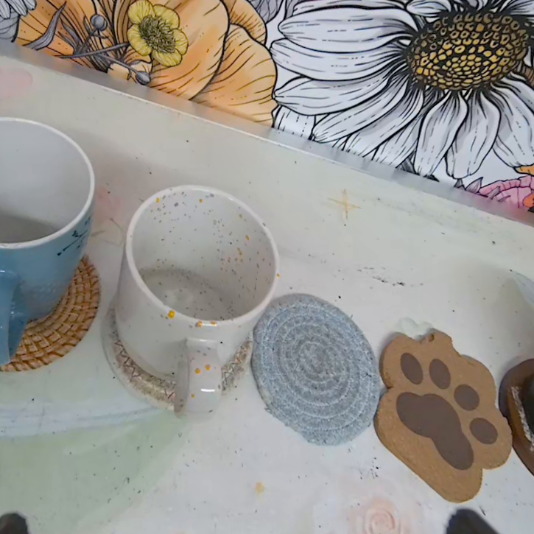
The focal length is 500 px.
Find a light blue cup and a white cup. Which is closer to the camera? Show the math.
Light blue cup: pixel (10, 180), depth ≈ 29.9 cm
White cup: pixel (197, 284), depth ≈ 36.9 cm
Depths: 29.9 < 36.9
Closer: light blue cup
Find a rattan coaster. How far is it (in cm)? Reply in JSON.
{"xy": [54, 334], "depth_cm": 32.9}
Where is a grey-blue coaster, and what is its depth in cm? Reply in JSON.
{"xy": [314, 361], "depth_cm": 37.9}
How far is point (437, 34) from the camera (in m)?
0.45
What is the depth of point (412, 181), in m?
0.56
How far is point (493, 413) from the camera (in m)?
0.40
